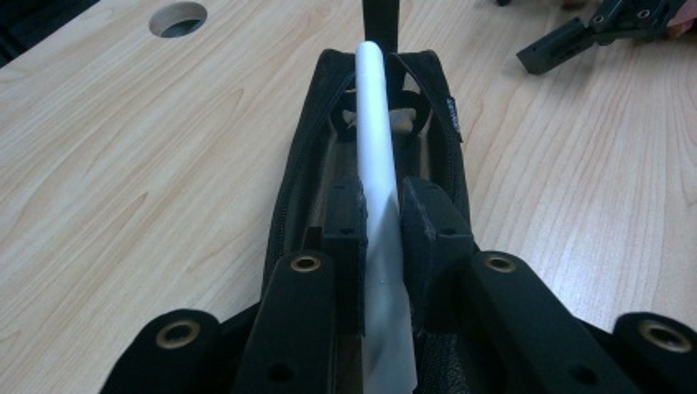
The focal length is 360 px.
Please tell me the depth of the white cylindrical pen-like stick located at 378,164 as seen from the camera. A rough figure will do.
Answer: 5 inches or so.
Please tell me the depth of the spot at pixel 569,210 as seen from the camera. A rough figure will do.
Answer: 8 inches or so.
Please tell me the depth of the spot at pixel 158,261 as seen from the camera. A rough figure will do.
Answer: 8 inches or so.
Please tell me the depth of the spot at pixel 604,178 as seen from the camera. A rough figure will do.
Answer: 8 inches or so.
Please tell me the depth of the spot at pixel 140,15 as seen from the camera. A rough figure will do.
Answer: 12 inches or so.
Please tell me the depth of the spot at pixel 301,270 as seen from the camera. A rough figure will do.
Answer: 3 inches or so.
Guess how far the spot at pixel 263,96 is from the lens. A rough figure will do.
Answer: 10 inches, roughly.
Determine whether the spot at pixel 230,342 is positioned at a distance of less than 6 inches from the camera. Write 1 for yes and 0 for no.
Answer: 1
